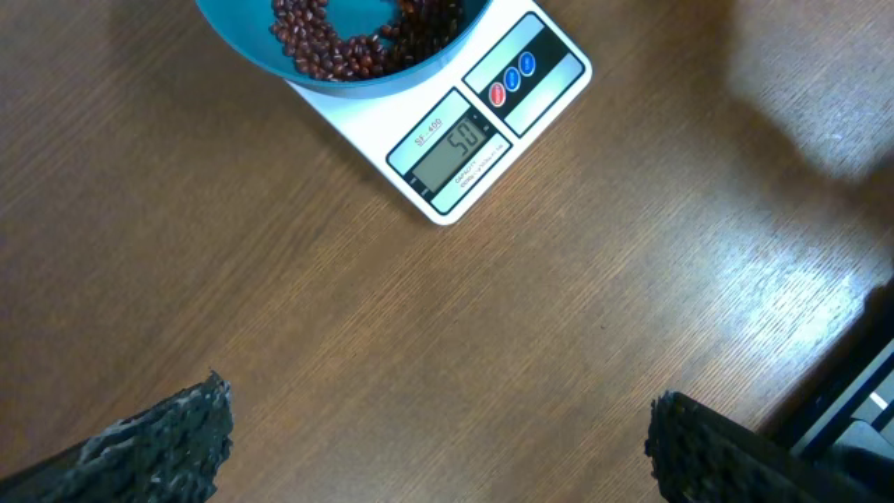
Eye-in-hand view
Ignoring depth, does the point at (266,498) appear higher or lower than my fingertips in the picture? In the picture, the point at (266,498) appears lower than the fingertips.
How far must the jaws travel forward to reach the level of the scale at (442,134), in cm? Roughly 23.4cm ahead of the tips.
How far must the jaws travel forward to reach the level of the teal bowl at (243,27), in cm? Roughly 20.6cm ahead of the tips.
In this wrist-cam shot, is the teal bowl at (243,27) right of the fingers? No
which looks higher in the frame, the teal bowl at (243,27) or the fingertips In the frame, the teal bowl at (243,27) appears higher than the fingertips.
